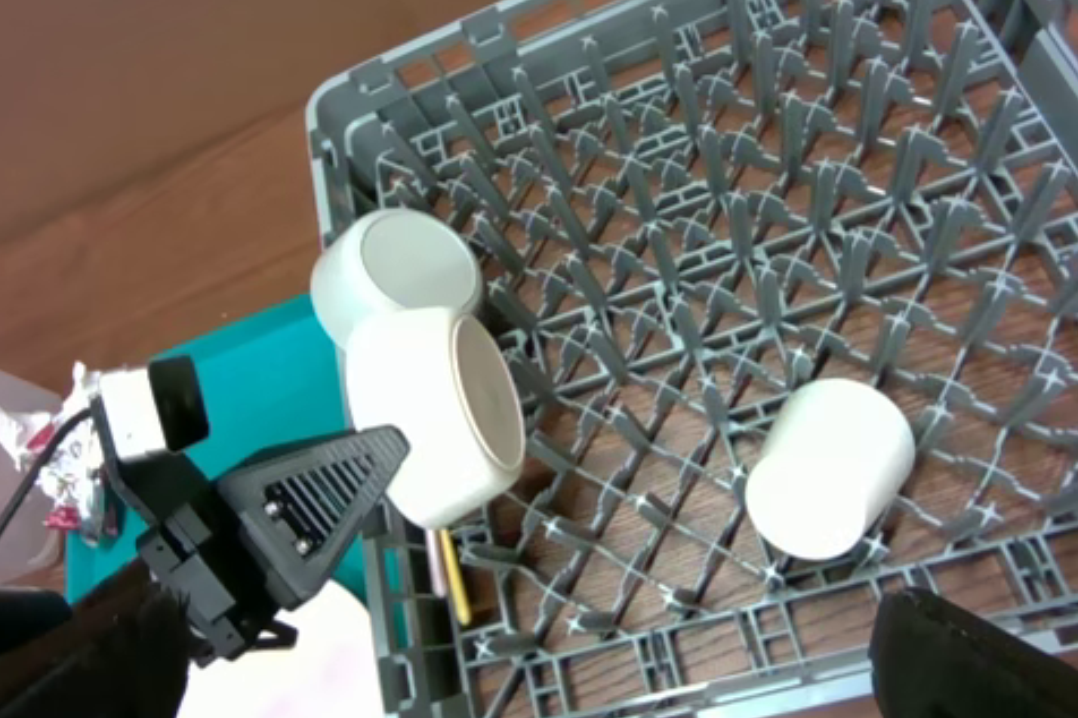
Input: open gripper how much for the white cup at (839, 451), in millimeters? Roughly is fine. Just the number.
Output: 66
